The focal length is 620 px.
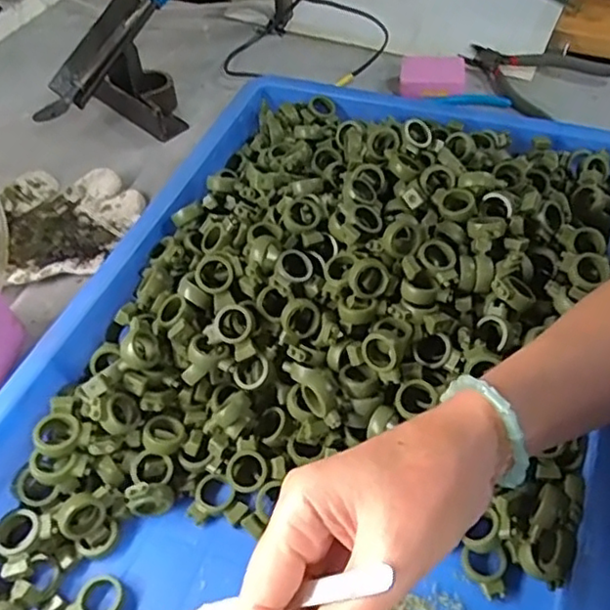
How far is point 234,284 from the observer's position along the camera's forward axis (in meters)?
0.439

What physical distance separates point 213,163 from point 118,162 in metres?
0.192

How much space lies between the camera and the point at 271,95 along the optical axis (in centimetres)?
60.9

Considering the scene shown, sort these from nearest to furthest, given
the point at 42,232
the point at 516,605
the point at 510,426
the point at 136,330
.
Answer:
the point at 510,426 → the point at 516,605 → the point at 136,330 → the point at 42,232

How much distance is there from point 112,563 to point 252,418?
0.402 feet

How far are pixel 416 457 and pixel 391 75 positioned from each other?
0.592 metres

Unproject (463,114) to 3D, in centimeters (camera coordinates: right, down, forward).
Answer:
(14.4, -17.3, 54.5)

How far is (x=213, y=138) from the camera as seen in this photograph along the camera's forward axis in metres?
0.566

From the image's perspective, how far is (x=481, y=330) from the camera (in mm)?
416

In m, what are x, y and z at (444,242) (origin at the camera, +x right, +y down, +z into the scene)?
(0.098, -0.044, 0.427)

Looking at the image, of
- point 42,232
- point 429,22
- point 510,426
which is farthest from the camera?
point 429,22

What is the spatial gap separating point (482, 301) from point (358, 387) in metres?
0.107

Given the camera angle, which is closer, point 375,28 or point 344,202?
point 344,202

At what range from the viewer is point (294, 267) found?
439 millimetres

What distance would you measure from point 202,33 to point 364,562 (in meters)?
0.788

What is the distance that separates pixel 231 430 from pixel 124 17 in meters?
0.478

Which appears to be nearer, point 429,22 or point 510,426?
point 510,426

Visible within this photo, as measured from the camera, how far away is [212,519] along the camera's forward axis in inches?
16.10

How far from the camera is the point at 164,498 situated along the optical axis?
1.347 feet

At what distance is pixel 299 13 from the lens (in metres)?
0.815

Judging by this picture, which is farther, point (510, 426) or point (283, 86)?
point (283, 86)

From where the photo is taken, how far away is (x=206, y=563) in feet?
1.295

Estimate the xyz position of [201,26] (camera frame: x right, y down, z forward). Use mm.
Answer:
(-145, -391, 861)
